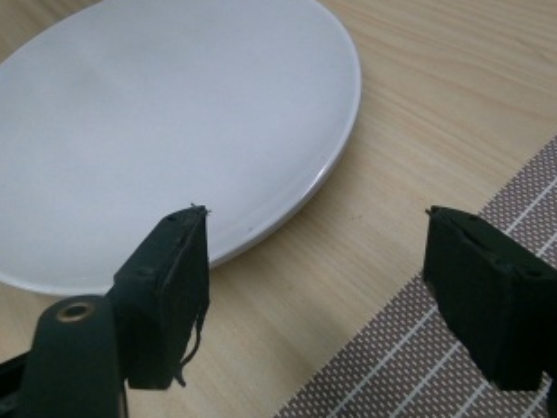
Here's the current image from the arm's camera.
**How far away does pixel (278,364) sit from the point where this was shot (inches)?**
5.3 inches

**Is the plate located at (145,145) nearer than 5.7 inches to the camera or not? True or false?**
false

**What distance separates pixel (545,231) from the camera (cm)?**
14.5 centimeters

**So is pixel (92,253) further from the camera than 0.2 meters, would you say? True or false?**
false

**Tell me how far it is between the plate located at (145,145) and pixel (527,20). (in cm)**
21.3 centimeters

